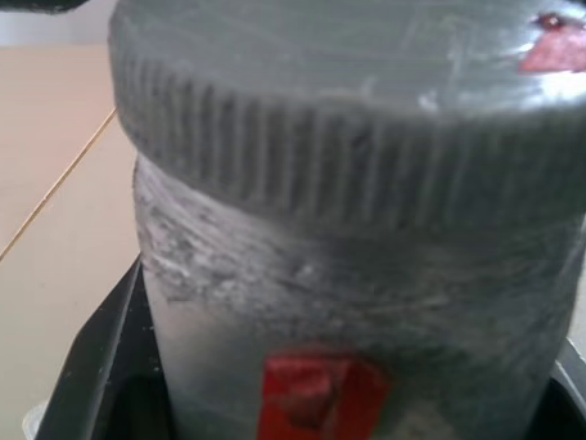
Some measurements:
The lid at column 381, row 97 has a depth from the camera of 47mm.
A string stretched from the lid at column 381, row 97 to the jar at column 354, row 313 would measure 24mm.
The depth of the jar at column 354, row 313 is 57mm.
